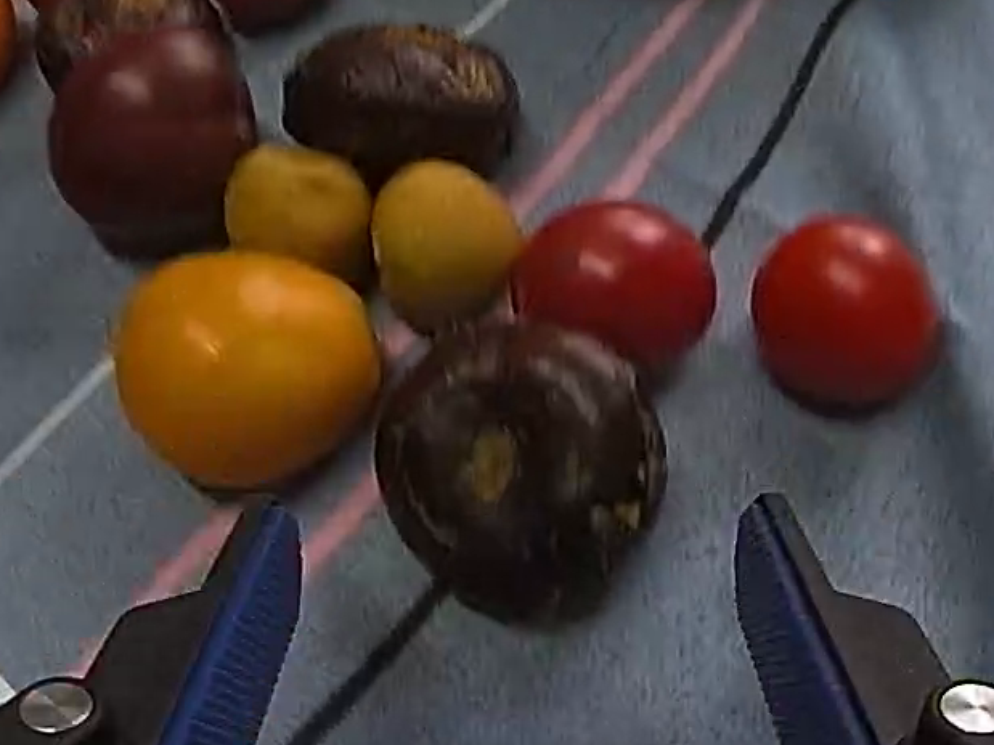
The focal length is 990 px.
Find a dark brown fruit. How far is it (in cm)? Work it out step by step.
Position in the image: (519, 451)
Opposite edges: (437, 580), (599, 343)
Size in pixels = sqrt((599 - 437)**2 + (580 - 343)**2) = 287 px
Actual size ~ 4.1 cm
Distance = focal length * actual size / size in pixels = 990 * 4.1 / 287 = 14.1 cm
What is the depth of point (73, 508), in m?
0.152
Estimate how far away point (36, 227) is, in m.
0.188
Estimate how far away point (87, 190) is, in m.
0.168
